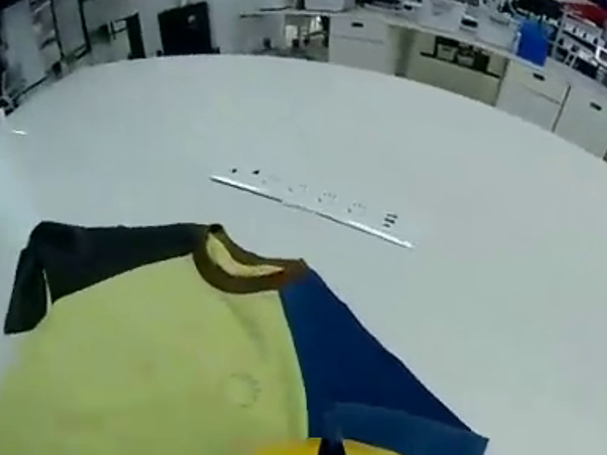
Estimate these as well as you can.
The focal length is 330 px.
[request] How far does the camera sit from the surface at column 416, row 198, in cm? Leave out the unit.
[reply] 42.5
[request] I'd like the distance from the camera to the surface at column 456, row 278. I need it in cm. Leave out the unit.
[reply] 32.8
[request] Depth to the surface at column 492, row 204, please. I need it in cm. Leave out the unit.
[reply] 42.4
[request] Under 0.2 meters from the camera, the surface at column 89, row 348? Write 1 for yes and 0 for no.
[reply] 0
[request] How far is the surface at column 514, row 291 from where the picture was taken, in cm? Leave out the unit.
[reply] 31.4
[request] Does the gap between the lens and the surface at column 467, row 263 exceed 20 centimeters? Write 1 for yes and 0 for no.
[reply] 1
